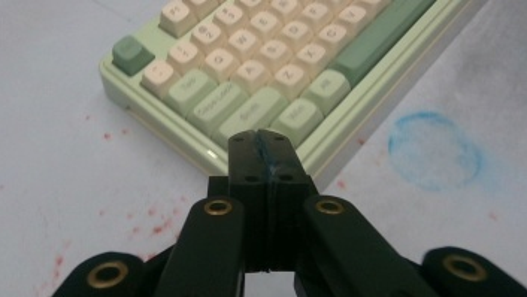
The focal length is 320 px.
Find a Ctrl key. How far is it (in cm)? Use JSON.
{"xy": [132, 55], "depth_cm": 18.3}
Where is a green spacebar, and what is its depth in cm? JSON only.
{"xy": [359, 57], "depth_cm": 17.1}
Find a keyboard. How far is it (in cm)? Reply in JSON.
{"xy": [294, 67], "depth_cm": 17.2}
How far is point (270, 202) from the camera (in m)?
0.09
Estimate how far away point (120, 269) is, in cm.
6.2
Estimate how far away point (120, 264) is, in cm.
6.3
